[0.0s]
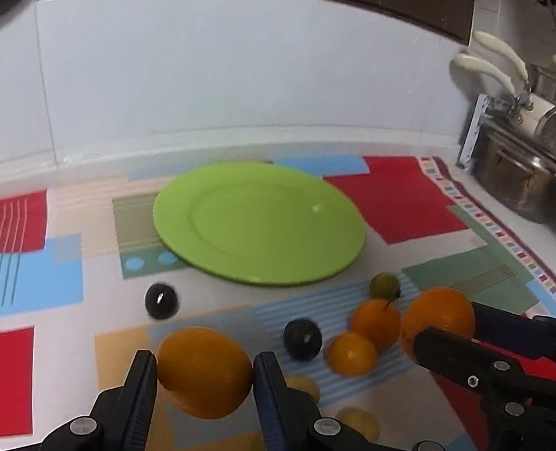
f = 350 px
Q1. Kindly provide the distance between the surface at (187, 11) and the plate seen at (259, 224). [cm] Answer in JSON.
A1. {"answer_cm": 25.3}

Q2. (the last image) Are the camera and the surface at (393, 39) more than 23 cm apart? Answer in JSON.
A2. {"answer": true}

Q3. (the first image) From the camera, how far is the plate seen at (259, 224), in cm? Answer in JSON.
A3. {"answer_cm": 36.4}

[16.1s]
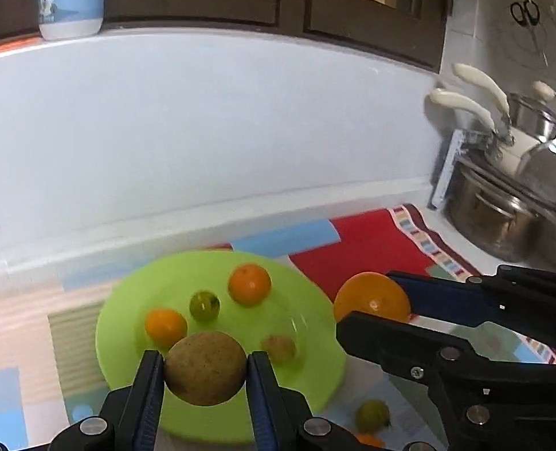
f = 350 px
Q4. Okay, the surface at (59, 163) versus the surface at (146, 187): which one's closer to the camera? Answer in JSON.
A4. {"answer": "surface at (59, 163)"}

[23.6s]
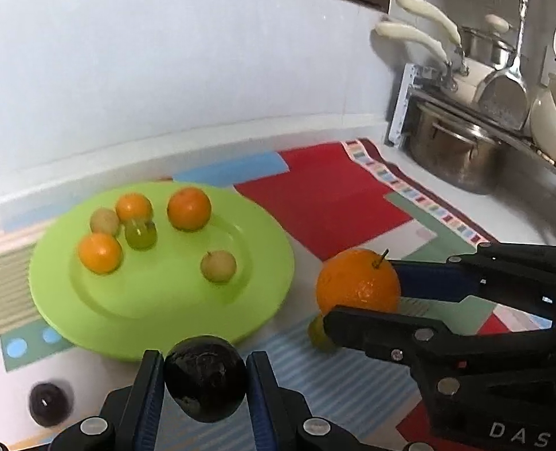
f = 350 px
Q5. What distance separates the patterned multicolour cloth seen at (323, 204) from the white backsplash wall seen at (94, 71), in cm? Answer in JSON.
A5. {"answer_cm": 28.3}

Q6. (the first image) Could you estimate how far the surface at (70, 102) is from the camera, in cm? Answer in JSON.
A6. {"answer_cm": 32.7}

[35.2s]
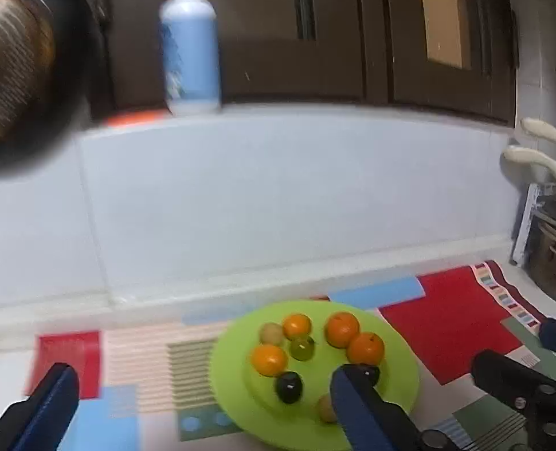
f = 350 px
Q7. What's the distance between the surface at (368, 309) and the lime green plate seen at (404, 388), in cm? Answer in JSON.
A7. {"answer_cm": 15.0}

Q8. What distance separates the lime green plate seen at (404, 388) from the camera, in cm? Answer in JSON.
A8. {"answer_cm": 30.6}

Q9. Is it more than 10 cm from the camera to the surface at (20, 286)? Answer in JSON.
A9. {"answer": true}

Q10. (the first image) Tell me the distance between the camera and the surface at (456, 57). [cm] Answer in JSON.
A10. {"answer_cm": 51.2}

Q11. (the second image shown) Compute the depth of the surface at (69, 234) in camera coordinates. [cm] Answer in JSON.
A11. {"answer_cm": 29.9}

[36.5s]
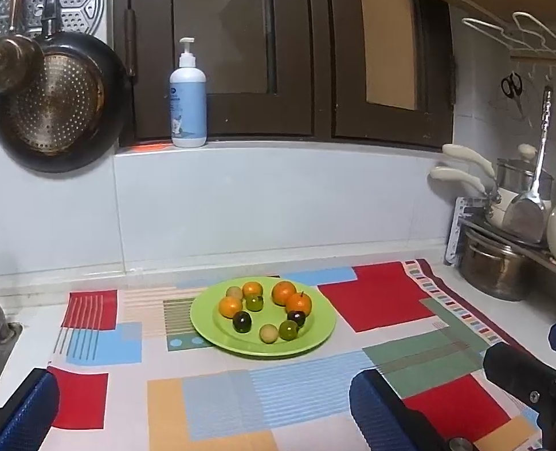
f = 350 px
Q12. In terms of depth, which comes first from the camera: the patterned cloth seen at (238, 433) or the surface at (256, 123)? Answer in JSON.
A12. {"answer": "patterned cloth seen at (238, 433)"}

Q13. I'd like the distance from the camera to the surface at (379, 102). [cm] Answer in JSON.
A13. {"answer_cm": 71.2}

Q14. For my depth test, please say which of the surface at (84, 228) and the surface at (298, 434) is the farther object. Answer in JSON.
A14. {"answer": "surface at (84, 228)"}

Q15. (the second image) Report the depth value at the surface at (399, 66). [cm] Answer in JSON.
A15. {"answer_cm": 44.7}

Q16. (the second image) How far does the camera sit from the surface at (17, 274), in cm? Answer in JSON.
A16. {"answer_cm": 26.6}

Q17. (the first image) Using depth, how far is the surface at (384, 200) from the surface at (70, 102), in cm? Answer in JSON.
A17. {"answer_cm": 40.8}

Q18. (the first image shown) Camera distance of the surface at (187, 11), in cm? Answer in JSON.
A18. {"answer_cm": 33.2}

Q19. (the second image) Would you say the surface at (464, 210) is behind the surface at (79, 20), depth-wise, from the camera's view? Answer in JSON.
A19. {"answer": true}

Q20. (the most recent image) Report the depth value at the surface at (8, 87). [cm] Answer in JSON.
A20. {"answer_cm": 35.1}

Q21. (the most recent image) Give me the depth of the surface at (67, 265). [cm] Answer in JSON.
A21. {"answer_cm": 51.9}

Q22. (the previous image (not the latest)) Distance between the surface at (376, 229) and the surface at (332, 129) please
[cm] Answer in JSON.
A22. {"answer_cm": 15.4}

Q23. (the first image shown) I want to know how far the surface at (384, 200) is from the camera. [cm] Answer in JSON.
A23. {"answer_cm": 46.4}

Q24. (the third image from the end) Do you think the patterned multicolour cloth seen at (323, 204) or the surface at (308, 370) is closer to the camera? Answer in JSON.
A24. {"answer": "surface at (308, 370)"}

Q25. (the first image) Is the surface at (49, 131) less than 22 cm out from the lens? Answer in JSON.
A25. {"answer": false}

